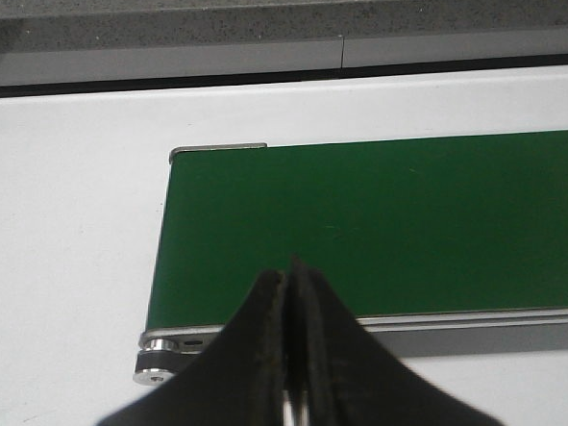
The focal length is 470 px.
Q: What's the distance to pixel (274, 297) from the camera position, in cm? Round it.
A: roughly 10 centimeters
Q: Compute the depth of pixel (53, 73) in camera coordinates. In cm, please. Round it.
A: roughly 52 centimeters
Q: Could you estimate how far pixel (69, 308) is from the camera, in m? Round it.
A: roughly 0.38 meters
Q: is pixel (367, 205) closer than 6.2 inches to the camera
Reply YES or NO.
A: NO
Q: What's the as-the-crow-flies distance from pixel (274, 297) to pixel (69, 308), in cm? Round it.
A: roughly 33 centimeters
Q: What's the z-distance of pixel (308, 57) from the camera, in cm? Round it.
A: roughly 52 centimeters
